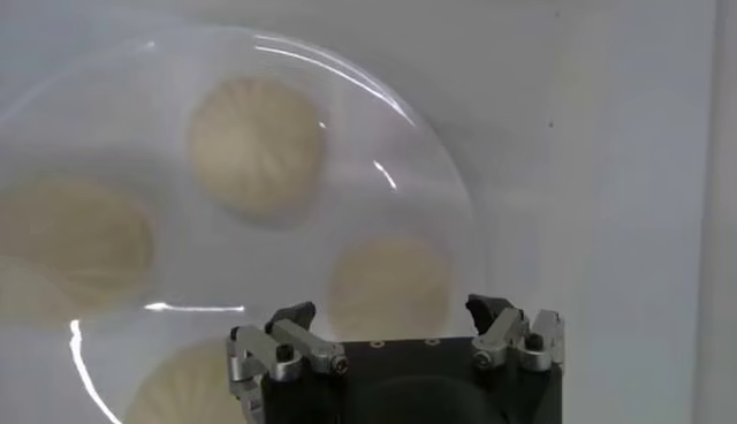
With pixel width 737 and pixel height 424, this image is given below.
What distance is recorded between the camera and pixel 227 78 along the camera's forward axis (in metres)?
0.238

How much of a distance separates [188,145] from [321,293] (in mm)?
129

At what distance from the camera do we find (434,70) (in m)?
0.288

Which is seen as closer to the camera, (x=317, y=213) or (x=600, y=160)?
(x=317, y=213)

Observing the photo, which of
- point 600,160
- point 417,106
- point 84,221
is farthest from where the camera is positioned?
point 600,160

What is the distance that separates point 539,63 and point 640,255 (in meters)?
0.182

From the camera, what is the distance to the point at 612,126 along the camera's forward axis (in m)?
0.319

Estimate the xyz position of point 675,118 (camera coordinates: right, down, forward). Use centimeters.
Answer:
(26.9, -9.0, 33.3)

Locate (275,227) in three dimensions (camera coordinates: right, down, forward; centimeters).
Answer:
(-6.4, 0.5, 25.4)

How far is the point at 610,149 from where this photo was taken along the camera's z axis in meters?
0.317

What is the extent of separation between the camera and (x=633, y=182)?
32.1 centimetres

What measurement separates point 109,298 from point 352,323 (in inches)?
6.02

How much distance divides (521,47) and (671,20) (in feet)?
0.516

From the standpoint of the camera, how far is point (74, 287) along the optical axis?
0.741 ft

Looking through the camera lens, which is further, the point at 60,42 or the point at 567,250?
the point at 567,250

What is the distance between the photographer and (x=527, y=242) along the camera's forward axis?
0.974ft

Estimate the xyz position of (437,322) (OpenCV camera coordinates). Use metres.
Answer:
(0.047, 0.073, 0.272)

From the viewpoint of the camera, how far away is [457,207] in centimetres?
27.3

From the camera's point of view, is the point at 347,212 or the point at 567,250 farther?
the point at 567,250

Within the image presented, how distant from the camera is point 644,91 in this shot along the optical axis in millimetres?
328

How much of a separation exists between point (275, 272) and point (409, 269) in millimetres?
92

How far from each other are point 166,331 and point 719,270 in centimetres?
44.8

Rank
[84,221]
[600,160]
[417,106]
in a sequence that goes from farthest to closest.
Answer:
1. [600,160]
2. [417,106]
3. [84,221]
